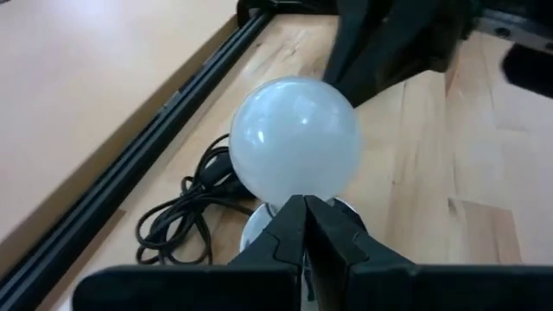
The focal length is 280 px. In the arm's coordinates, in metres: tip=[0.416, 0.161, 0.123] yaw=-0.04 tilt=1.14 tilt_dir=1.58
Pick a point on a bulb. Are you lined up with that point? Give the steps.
Bulb: pixel (294, 137)
Where the gripper would land if lowered straight down: (312, 307)
Error right in the picture ≈ -0.002 m
Error up in the picture ≈ 0.022 m
Picture right, in the arm's axes = (cos(yaw), sin(yaw)) = (cos(-0.04), sin(-0.04)) = (0.999, -0.040)
Picture up, in the arm's axes = (-sin(yaw), cos(yaw)) = (0.040, 0.999)
Move = error right · picture right + error up · picture up = -0.002 · (0.999, -0.040) + 0.022 · (0.040, 0.999) = (-0.001, 0.022) m
Goal = tip + move = (0.416, 0.161) + (-0.001, 0.022) = (0.415, 0.183) m
Length of the move = √((-0.001)² + 0.022²) = 0.022 m
Lined up (within 0.02 m)? 0.022 ≥ 0.02, so no
